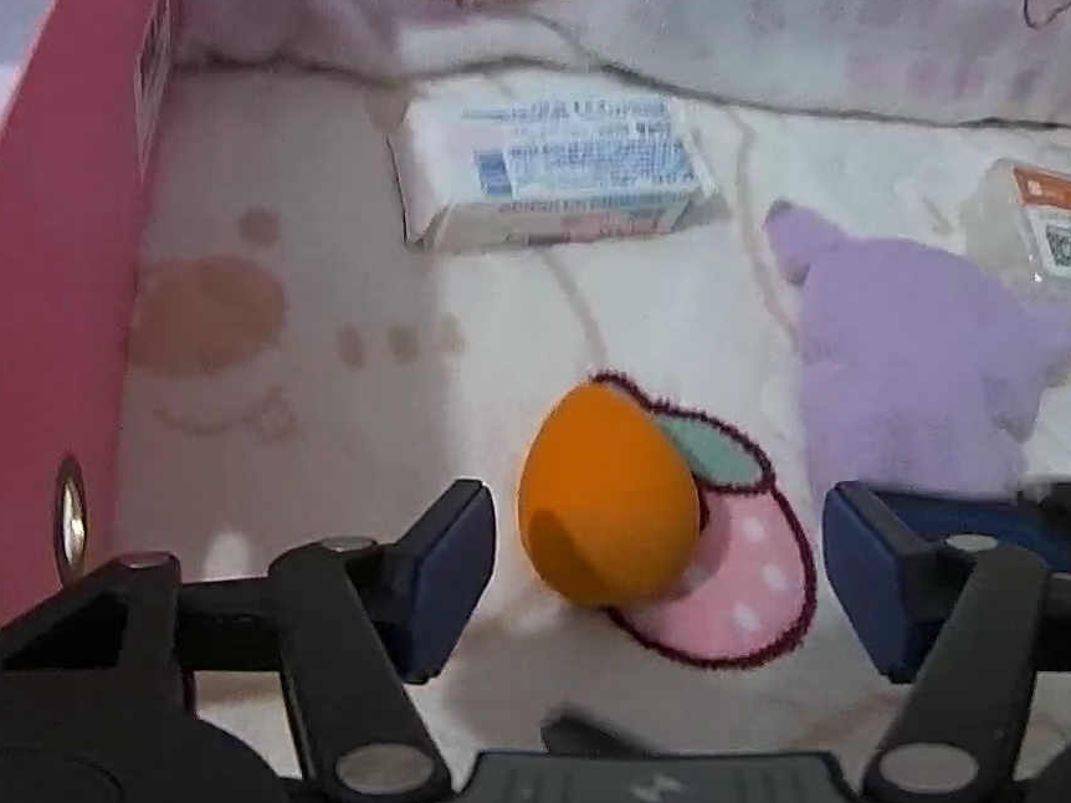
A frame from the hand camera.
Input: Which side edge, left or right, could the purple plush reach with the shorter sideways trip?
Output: right
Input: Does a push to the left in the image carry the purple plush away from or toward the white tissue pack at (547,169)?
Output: toward
